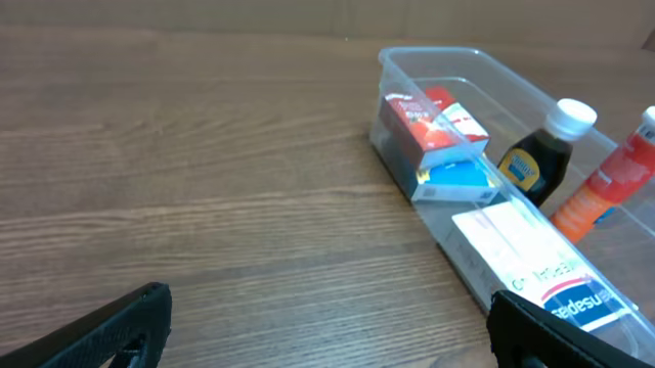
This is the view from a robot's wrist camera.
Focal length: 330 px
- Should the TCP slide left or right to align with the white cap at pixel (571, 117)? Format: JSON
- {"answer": "right"}
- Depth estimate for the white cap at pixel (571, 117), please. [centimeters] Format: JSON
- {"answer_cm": 25.0}
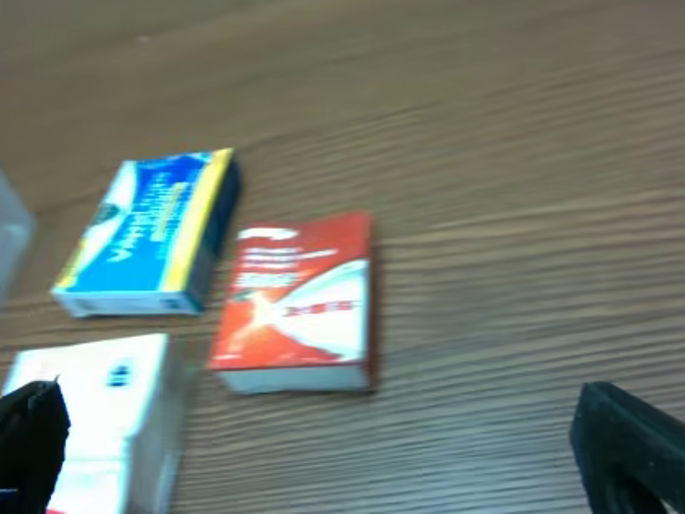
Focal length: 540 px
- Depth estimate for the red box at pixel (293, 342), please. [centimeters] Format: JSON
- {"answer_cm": 23.7}
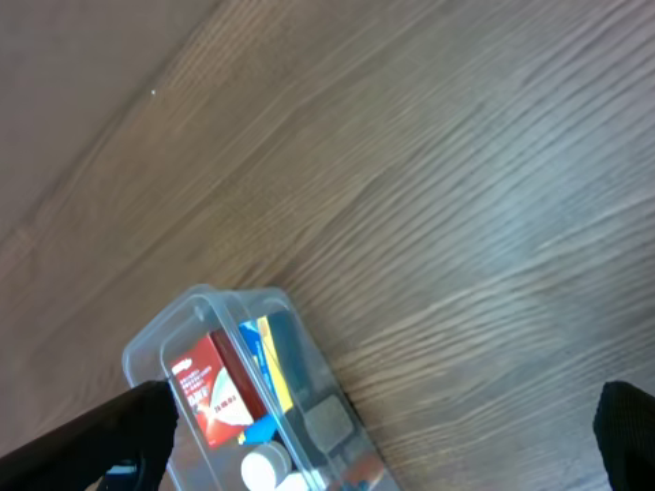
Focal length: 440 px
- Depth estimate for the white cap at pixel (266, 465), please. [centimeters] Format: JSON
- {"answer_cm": 31.7}
